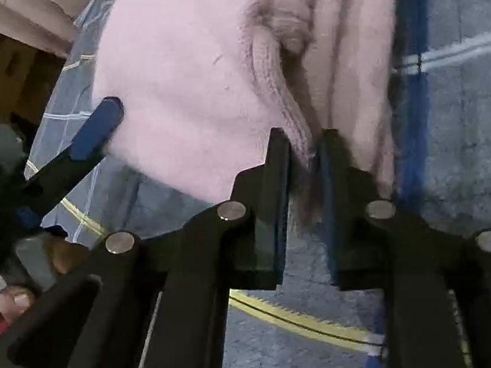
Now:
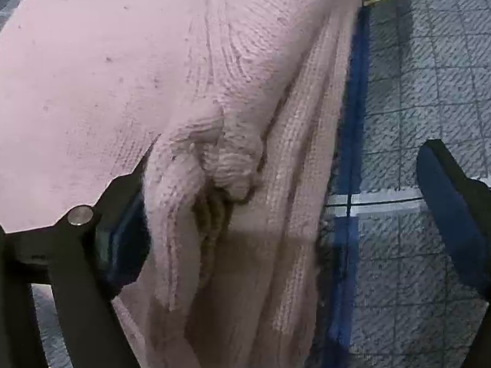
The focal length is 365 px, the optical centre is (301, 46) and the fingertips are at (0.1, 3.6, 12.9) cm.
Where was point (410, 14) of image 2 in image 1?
out of view
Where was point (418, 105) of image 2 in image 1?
out of view
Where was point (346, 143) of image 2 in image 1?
[412, 13]
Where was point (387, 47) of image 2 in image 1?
out of view
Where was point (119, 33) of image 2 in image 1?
out of view
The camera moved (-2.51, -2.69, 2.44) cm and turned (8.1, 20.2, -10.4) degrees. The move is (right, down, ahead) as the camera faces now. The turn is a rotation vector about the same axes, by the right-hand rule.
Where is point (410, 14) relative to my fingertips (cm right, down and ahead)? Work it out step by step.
Match in image 1: out of view, so can't triangulate
Depth by eye ≈ 17.7 cm
Right of the camera ≈ 5.5 cm
Down from the camera ≈ -1.6 cm
From the fingertips = (right, down, depth) − fingertips = (5.5, -1.6, 17.7) − (0.1, 3.6, 12.9) = (5.4, -5.2, 4.8) cm
Between the fingers? no
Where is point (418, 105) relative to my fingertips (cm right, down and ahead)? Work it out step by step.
Match in image 1: out of view, so can't triangulate
Depth by eye ≈ 14.3 cm
Right of the camera ≈ 4.8 cm
Down from the camera ≈ 2.4 cm
From the fingertips = (right, down, depth) − fingertips = (4.8, 2.4, 14.3) − (0.1, 3.6, 12.9) = (4.7, -1.2, 1.4) cm
Between the fingers? no
